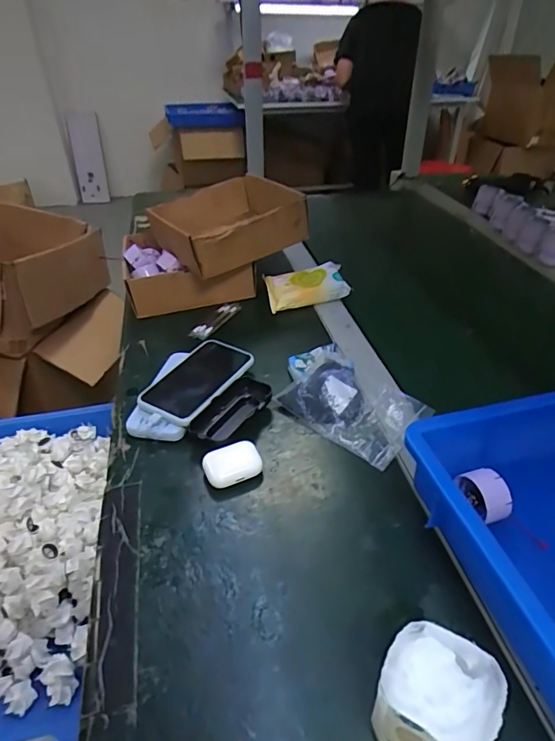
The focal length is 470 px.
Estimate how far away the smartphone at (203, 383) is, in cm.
59.4
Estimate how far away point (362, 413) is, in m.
0.55
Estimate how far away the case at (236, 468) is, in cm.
49.4
